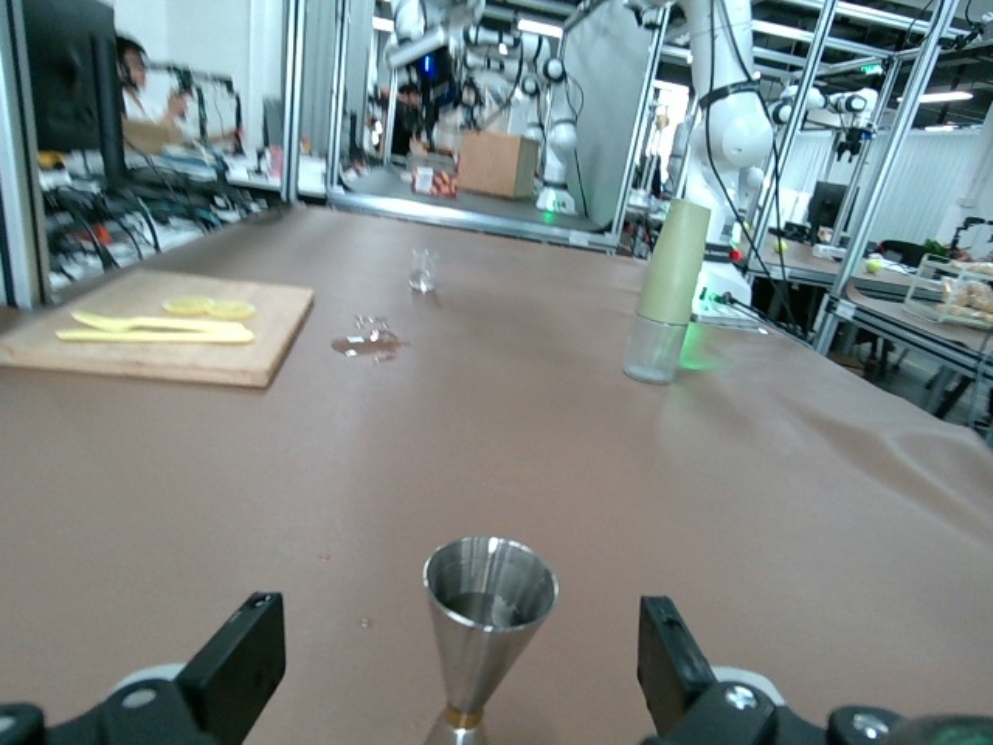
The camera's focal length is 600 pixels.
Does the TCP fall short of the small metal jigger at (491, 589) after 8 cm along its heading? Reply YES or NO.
NO.
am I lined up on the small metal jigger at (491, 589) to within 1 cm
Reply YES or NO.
NO.
